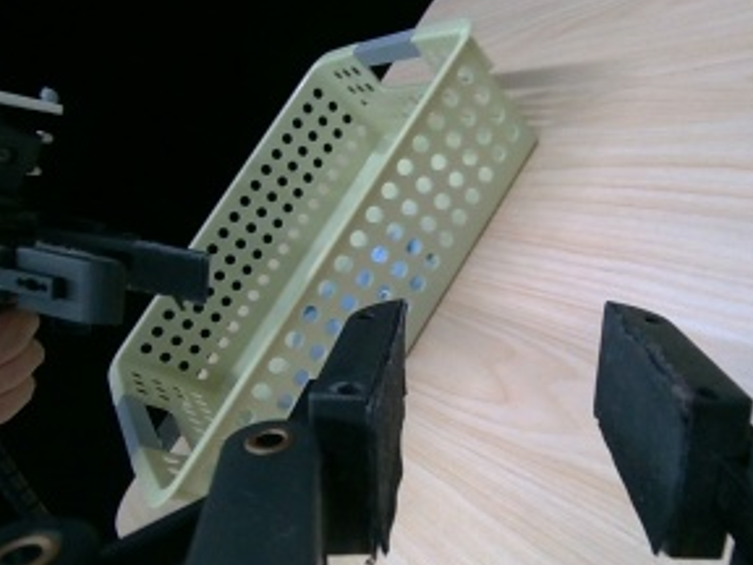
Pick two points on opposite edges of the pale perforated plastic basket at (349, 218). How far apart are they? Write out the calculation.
Physical size ≈ 27.6 cm
Opposite edges: (160, 503), (472, 39)
Size in the image = √((472 - 160)² + (503 - 39)²) = 559 px
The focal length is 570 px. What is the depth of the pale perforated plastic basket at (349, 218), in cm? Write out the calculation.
Distance = focal length · physical size / size in the image = 570 · 27.6 / 559 = 28.1 cm
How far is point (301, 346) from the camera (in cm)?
28.5
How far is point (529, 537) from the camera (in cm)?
22.5
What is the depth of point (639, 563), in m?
0.19
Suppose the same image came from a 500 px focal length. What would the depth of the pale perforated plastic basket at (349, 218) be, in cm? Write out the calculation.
Distance = focal length · physical size / size in the image = 500 · 27.6 / 559 = 24.7 cm
